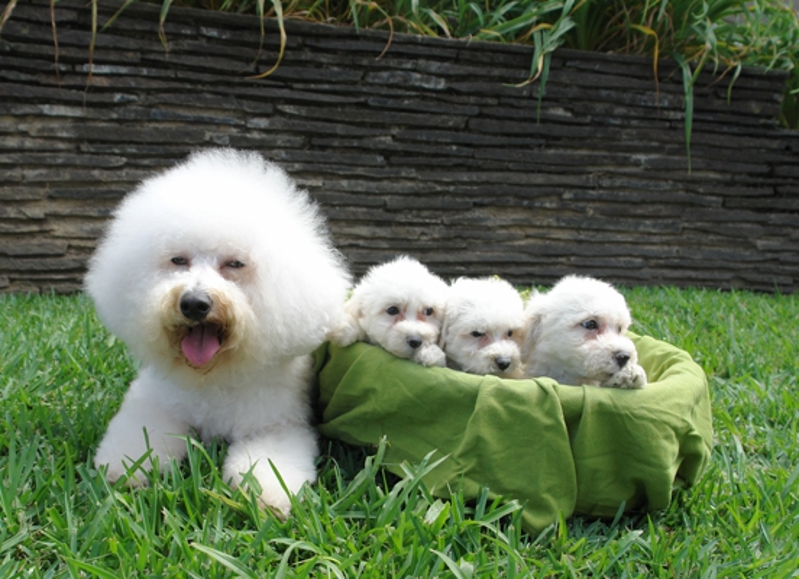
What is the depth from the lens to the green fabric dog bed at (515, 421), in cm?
111.2
